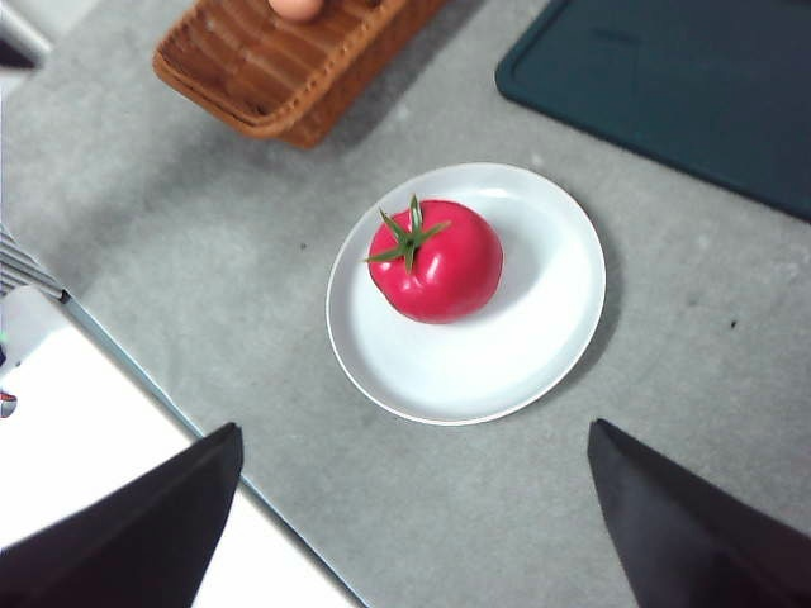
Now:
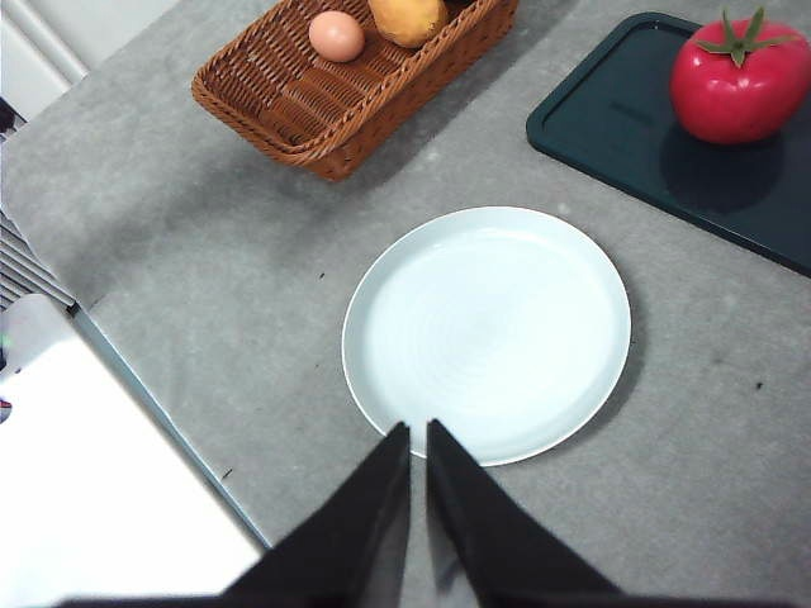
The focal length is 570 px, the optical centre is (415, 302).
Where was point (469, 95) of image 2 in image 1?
[436, 46]
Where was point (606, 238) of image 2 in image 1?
[580, 187]
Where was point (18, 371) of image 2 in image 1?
[18, 364]
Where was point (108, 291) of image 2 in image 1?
[95, 279]
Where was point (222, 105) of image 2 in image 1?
[184, 80]
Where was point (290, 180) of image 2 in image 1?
[263, 150]
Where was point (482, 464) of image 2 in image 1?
[469, 420]
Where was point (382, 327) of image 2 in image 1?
[365, 294]
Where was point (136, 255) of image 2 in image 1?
[118, 239]
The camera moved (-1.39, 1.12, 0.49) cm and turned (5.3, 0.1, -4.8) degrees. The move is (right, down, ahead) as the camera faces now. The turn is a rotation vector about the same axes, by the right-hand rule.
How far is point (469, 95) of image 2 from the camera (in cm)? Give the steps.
In image 1: (436, 46)
Lens distortion: small
With the camera's turn undone = (436, 46) rotated by (-5.3, -0.1, 4.8) degrees = (453, 109)
Shift in x = 453 - 469 = -16 px
Pixels from centre = 453 - 415 = 38 px
Depth = (focal length * move right - pixels from centre * move ahead) / shift = (570 * (-1.39) - 38 * 0.49) / (-16) = (-792.3 - 18.62) / (-16) = -810.92 / (-16) = 50.7 cm
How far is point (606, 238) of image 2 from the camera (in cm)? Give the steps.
In image 1: (580, 187)
Lens distortion: small
With the camera's turn undone = (580, 187) rotated by (-5.3, -0.1, 4.8) degrees = (584, 255)
Shift in x = 584 - 606 = -22 px
Pixels from centre = 584 - 415 = 169 px
Depth = (focal length * move right - pixels from centre * move ahead) / shift = (570 * (-1.39) - 169 * 0.49) / (-22) = (-792.3 - 82.81) / (-22) = -875.11 / (-22) = 39.8 cm
